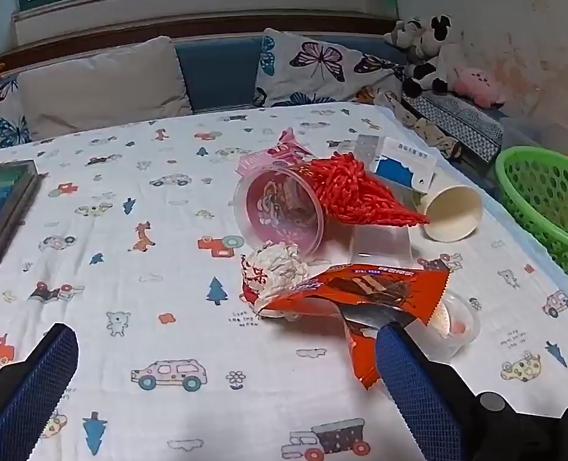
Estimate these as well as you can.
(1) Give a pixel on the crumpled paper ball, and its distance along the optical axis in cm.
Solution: (279,268), 28.1 cm
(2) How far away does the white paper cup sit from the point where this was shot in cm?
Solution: roughly 37.0 cm
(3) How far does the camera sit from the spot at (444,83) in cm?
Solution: roughly 127.9 cm
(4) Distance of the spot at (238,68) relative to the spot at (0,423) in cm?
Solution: roughly 141.2 cm
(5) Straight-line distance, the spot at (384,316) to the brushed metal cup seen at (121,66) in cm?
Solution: I can't see the brushed metal cup here.
